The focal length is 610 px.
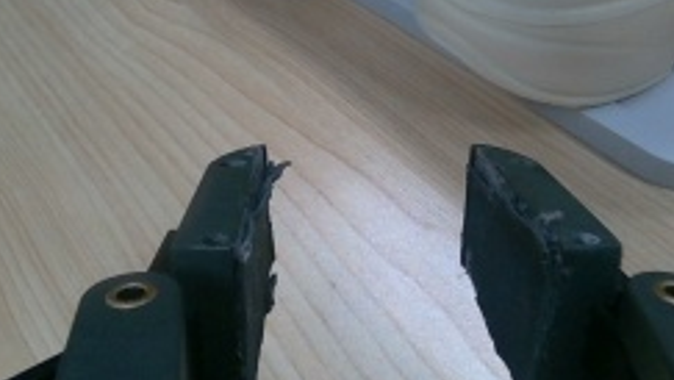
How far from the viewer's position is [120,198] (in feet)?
0.703

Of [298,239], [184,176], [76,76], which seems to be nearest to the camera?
[298,239]

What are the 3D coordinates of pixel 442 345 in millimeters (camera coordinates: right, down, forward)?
(29, 43, 169)

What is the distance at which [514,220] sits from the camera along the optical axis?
3.26 inches

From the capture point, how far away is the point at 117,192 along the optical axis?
216 millimetres

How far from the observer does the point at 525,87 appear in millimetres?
177

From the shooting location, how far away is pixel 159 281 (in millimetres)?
73

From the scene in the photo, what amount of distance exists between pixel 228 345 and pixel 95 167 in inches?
6.64

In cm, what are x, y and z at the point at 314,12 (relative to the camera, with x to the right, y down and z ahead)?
(-0.9, -7.3, 24.5)

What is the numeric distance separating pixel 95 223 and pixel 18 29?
127 millimetres

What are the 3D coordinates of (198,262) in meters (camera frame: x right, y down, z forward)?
(-0.017, 0.009, 0.074)

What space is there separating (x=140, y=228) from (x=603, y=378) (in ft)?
0.542

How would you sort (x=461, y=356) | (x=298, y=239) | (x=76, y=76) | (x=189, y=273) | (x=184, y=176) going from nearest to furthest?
(x=189, y=273) < (x=461, y=356) < (x=298, y=239) < (x=184, y=176) < (x=76, y=76)

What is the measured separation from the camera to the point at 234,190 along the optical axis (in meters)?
0.088

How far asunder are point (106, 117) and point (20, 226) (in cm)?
5.2

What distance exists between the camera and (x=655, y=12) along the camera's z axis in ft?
0.514

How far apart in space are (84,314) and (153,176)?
6.11 inches

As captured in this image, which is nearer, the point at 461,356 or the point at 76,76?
the point at 461,356

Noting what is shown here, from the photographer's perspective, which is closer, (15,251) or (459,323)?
(459,323)

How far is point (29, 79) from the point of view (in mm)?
256

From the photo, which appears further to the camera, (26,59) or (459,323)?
(26,59)

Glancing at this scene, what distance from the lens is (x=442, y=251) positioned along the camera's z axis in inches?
7.20

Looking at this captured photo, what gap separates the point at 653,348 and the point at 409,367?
109 mm
